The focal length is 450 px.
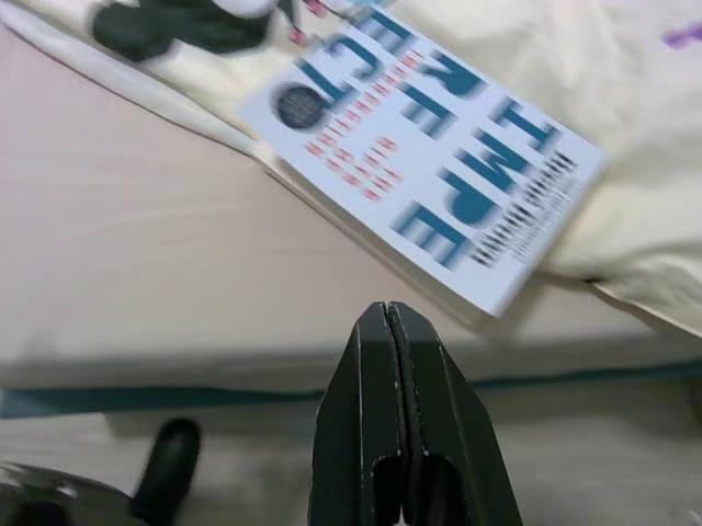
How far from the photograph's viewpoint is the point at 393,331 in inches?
3.55

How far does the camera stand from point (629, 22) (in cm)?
32.7

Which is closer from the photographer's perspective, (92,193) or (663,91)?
(663,91)

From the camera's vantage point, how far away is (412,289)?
346mm

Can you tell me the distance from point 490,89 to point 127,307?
323 mm

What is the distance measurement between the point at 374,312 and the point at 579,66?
12.48 inches

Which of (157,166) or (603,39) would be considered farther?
(157,166)

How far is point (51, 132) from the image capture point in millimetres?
396

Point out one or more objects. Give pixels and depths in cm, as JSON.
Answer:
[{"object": "book", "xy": [428, 181], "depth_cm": 30.8}]

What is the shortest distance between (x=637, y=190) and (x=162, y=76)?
1.286 ft

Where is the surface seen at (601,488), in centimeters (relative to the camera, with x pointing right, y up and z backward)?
(46.9, -43.1, -85.3)

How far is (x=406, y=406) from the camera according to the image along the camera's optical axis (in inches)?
2.86

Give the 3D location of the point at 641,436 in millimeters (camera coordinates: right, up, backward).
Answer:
(554, -340, -869)

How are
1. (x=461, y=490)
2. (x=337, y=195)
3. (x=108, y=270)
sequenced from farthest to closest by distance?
(x=108, y=270) > (x=337, y=195) > (x=461, y=490)

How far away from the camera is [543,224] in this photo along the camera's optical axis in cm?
30.9

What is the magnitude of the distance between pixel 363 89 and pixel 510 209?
0.457 ft

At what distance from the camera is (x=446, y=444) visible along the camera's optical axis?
6.8 cm

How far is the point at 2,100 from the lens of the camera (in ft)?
1.340
